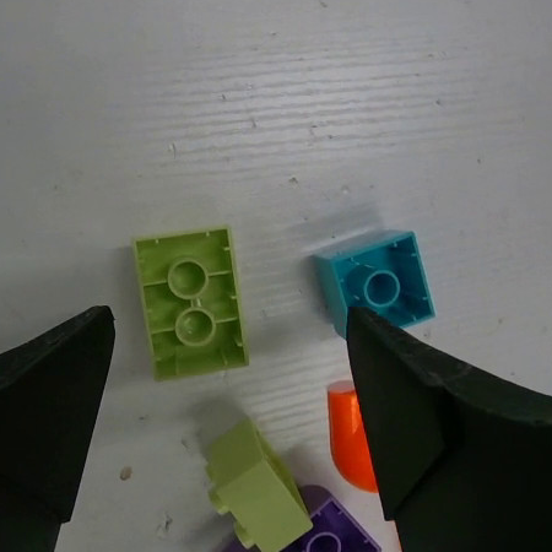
### Suppose the upturned lime brick located at (194, 306) got nudged directly away from the small teal brick located at (377, 285). Would it move to the left or right in the image?
left

### If the upturned lime brick located at (194, 306) should be pushed toward the small teal brick located at (377, 285), do the fingers go on its left or right side in the camera image?
left

### To drag a selection box from the center of the upturned lime brick located at (194, 306) to the center of the purple brick located at (334, 531) in top-origin pixel coordinates, would the y displacement be positive or negative?
positive

### If a printer prints this photo starting from its bottom edge, which of the small teal brick located at (377, 285) or the purple brick located at (334, 531) gets printed first?
the purple brick

